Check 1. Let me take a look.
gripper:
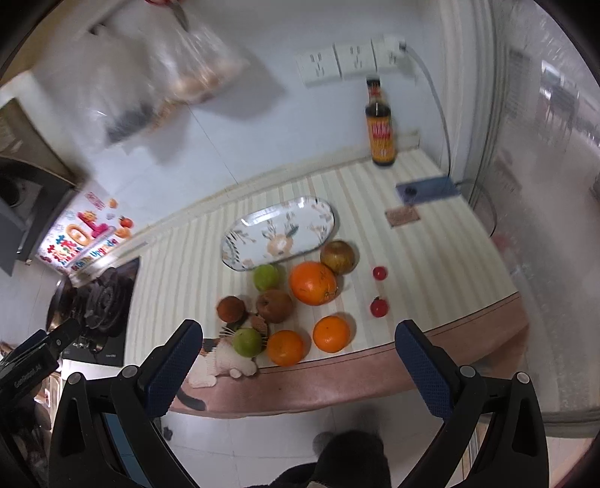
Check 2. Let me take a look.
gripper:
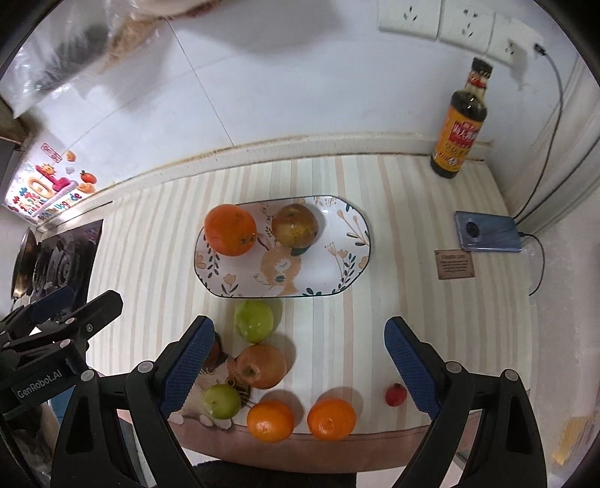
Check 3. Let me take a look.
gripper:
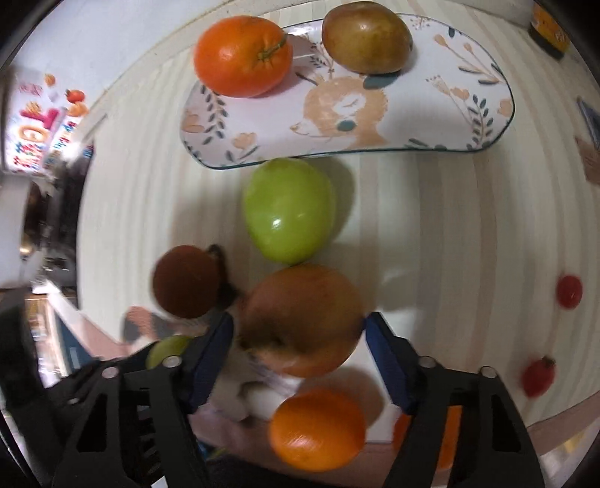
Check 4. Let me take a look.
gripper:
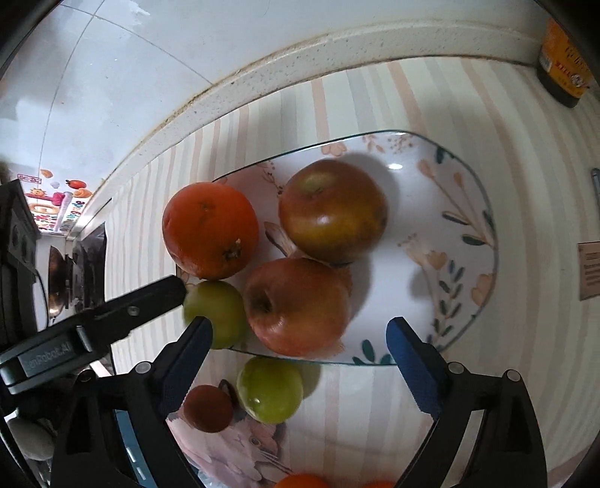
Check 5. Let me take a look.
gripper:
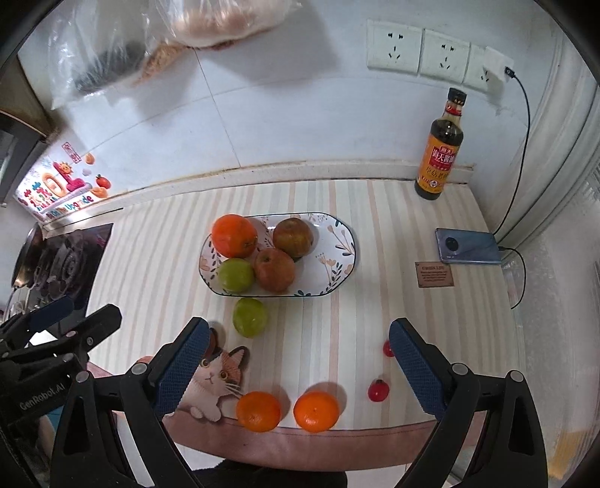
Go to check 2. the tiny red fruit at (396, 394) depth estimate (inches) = 9.8
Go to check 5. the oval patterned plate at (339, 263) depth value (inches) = 15.0
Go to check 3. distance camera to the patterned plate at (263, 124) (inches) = 6.5
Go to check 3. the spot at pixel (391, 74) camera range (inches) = 5.1
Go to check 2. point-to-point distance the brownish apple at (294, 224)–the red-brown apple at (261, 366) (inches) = 7.4
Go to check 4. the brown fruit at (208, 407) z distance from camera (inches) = 7.1
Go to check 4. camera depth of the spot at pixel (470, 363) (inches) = 4.9
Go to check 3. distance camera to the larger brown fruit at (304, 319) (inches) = 3.9
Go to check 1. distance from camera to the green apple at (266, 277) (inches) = 17.4
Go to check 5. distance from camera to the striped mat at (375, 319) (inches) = 13.5
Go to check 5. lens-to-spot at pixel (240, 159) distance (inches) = 18.3
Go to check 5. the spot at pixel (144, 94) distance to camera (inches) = 11.2
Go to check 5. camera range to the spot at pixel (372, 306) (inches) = 13.9
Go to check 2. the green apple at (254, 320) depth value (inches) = 11.4
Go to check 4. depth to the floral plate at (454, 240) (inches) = 5.1
